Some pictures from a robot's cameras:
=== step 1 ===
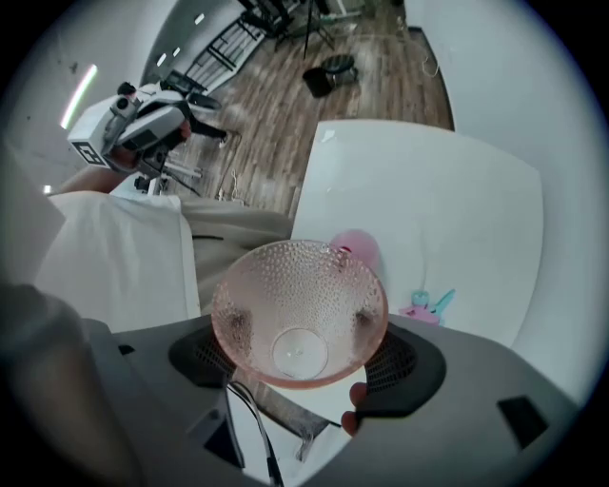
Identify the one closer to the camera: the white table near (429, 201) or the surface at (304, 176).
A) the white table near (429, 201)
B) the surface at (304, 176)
A) the white table near (429, 201)
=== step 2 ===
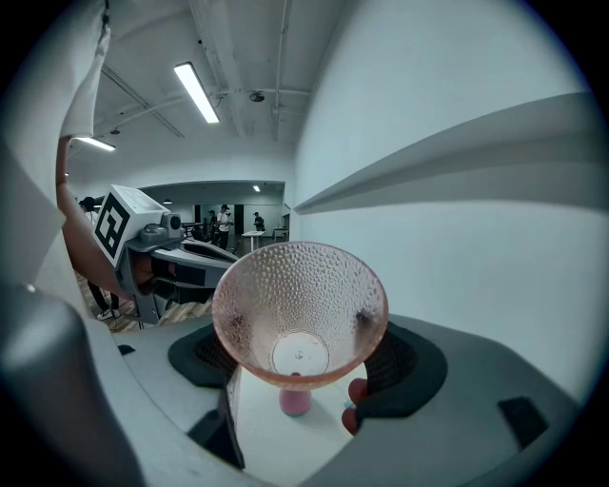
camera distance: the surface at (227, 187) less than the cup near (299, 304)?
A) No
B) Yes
A) No
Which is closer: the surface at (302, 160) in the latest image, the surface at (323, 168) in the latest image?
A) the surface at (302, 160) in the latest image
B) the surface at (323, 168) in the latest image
B) the surface at (323, 168) in the latest image
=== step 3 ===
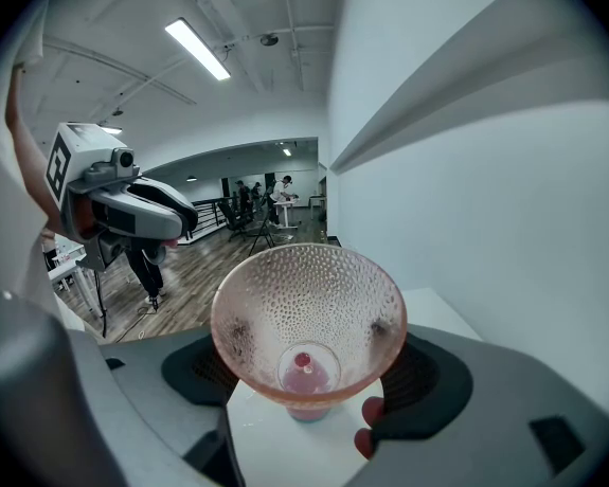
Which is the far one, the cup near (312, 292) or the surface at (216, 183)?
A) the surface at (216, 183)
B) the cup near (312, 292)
A) the surface at (216, 183)
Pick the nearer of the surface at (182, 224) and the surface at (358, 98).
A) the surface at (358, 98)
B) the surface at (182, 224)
B) the surface at (182, 224)
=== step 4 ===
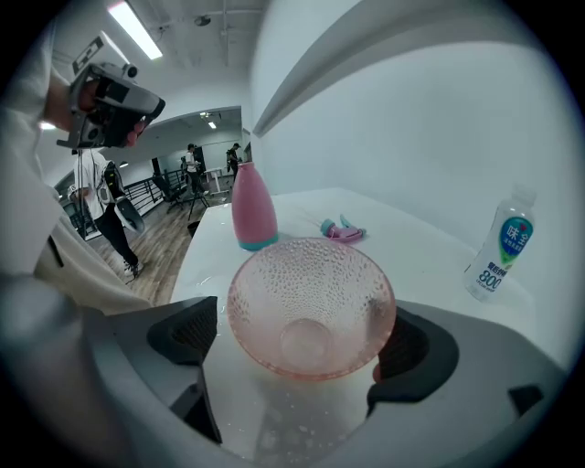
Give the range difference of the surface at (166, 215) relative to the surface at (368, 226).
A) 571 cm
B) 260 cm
B) 260 cm
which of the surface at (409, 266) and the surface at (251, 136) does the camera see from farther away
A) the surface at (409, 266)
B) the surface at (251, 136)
B) the surface at (251, 136)
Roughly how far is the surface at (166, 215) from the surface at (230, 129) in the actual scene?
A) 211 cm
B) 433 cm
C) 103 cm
B) 433 cm
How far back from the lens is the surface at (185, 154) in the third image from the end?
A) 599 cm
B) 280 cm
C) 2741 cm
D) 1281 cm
B) 280 cm
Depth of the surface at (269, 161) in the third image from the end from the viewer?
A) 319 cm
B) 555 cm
A) 319 cm
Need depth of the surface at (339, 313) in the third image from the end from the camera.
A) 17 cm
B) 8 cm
B) 8 cm
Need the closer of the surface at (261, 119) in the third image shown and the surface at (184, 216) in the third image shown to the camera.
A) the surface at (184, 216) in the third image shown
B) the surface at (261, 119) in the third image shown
A) the surface at (184, 216) in the third image shown
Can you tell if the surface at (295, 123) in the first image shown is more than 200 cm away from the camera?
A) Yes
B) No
B) No
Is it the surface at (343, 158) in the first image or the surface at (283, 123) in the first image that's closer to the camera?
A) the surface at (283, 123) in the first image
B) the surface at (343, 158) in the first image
B) the surface at (343, 158) in the first image
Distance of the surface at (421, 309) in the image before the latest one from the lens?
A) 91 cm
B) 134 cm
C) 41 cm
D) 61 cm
C) 41 cm
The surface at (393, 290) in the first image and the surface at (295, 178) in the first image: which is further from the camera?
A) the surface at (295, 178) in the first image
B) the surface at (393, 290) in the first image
A) the surface at (295, 178) in the first image
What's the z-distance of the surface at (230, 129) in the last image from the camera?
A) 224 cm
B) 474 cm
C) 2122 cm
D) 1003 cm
B) 474 cm
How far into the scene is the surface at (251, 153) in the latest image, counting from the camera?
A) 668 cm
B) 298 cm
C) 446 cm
B) 298 cm
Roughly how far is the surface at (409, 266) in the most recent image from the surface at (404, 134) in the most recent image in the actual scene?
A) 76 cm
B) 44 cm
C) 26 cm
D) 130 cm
B) 44 cm
